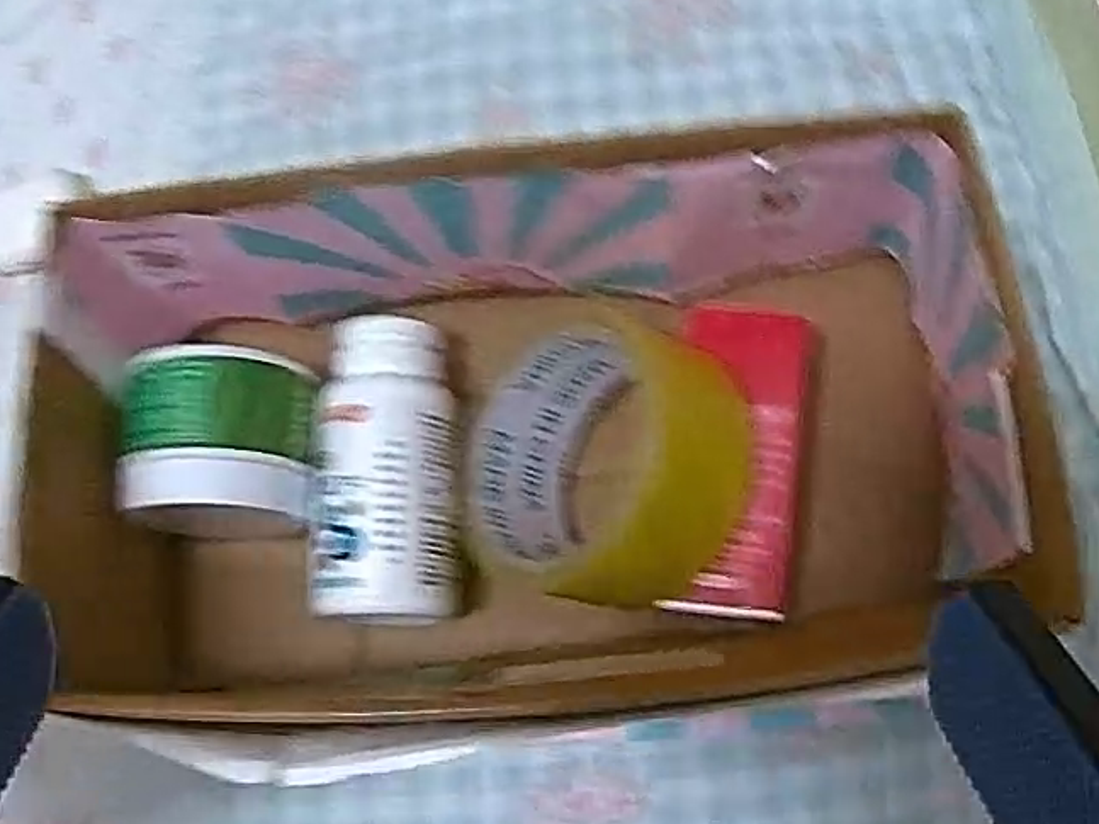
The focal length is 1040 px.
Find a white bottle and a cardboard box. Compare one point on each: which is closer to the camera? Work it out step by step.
White bottle: pixel (388, 476), depth: about 34.9 cm
Cardboard box: pixel (1016, 323), depth: about 28.3 cm
Comparison: 28.3 < 34.9
Closer: cardboard box
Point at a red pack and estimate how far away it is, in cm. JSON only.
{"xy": [777, 459], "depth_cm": 33.1}
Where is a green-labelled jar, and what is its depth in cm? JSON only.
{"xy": [218, 434], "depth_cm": 34.4}
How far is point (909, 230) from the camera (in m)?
0.364
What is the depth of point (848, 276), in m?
0.392
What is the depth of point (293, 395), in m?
0.364
